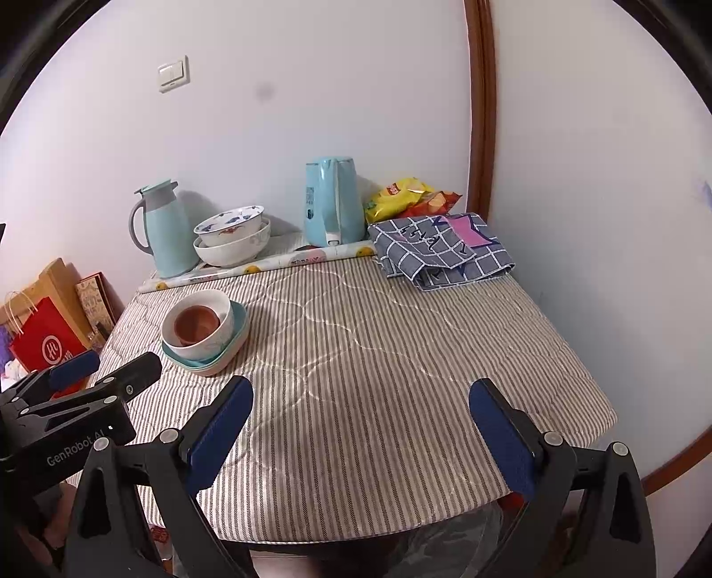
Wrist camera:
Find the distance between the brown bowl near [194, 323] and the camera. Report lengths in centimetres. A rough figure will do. 36 centimetres
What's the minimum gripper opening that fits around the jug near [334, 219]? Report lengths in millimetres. 121 millimetres
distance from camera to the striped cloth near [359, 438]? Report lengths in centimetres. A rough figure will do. 29 centimetres
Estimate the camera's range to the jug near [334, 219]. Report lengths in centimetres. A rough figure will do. 53 centimetres
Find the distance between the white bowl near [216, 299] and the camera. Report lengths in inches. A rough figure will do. 15 inches
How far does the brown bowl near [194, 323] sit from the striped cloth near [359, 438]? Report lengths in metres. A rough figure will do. 0.29 metres
